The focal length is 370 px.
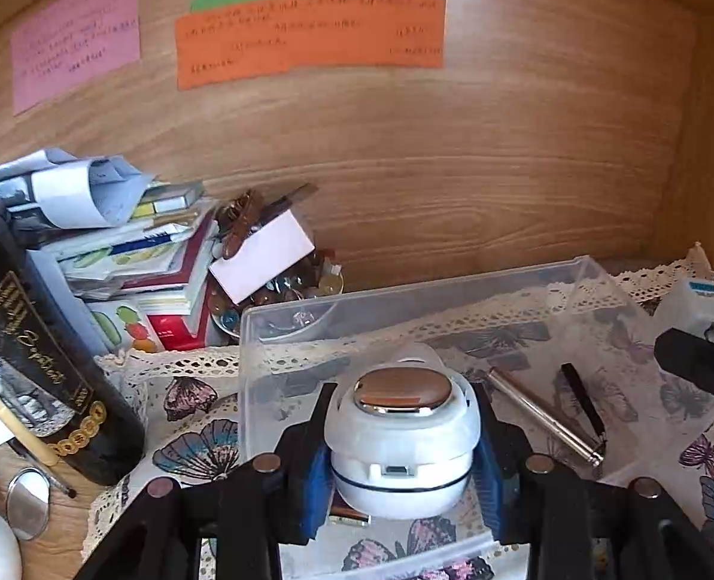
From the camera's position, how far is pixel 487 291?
25.6 cm

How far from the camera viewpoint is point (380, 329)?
0.271m

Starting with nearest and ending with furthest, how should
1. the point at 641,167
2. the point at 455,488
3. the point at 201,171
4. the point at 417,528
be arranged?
the point at 455,488 < the point at 417,528 < the point at 201,171 < the point at 641,167

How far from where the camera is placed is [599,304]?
0.233 metres

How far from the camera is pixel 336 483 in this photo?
0.087 metres

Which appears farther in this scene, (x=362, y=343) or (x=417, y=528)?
(x=362, y=343)

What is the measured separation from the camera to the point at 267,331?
241mm

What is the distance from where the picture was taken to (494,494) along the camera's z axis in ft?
0.222

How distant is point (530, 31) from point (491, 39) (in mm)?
39

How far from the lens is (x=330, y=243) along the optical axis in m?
0.332

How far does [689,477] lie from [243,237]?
14.08 inches

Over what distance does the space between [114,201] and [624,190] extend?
1.633 feet

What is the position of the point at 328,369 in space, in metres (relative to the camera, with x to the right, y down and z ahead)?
(-0.021, 0.058, 0.267)

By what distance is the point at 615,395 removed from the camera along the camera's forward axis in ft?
0.732

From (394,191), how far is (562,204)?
18.5 centimetres

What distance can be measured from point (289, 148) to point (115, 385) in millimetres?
225

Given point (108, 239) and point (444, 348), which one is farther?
point (444, 348)

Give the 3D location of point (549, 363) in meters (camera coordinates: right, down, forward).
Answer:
(0.151, 0.058, 0.258)

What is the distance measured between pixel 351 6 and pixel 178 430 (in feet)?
1.059

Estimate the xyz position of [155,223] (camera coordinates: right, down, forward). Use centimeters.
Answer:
(-13.0, -4.3, 20.9)

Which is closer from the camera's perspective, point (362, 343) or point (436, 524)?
point (436, 524)

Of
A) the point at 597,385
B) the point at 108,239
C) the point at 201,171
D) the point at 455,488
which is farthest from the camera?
the point at 201,171

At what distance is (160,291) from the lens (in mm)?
211
